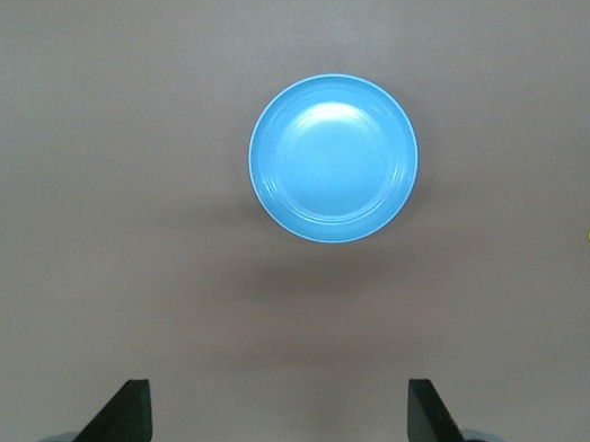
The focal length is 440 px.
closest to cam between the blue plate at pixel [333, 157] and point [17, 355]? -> blue plate at pixel [333, 157]
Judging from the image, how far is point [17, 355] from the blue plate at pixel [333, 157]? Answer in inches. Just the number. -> 20.4
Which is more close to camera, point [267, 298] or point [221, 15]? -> point [221, 15]
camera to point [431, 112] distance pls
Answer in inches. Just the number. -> 20.2
